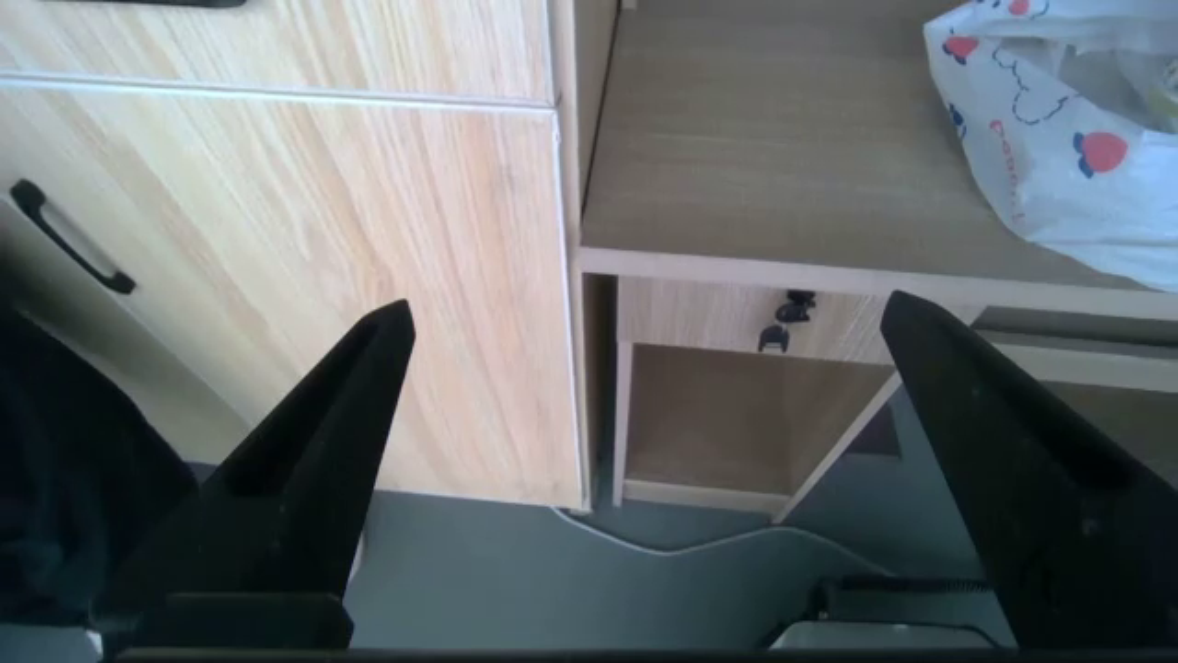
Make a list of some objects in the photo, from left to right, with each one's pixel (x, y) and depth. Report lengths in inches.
1. wooden cabinet: [253, 231], 18.9 in
2. wooden cabinet: [475, 50], 13.0 in
3. wooden cabinet: [766, 175], 19.1 in
4. white plastic bag: [1057, 131], 15.6 in

